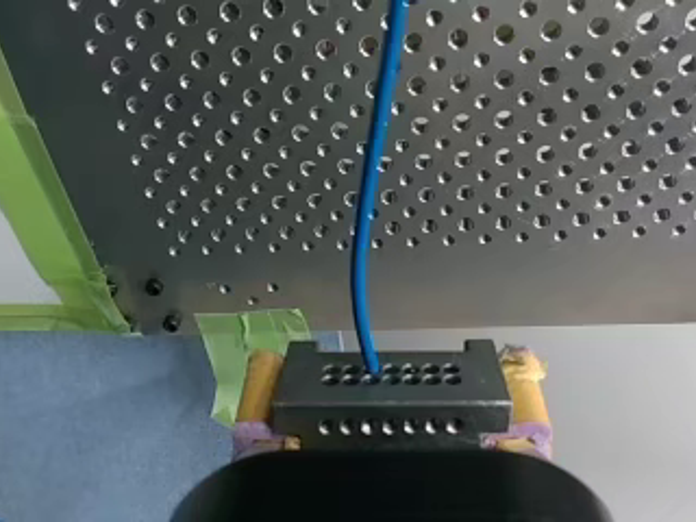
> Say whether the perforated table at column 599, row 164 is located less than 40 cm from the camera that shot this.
Yes
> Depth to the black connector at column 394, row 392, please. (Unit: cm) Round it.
11 cm
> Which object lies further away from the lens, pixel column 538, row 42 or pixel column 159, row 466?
Pixel column 159, row 466
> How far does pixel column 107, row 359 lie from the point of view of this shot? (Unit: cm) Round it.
47 cm
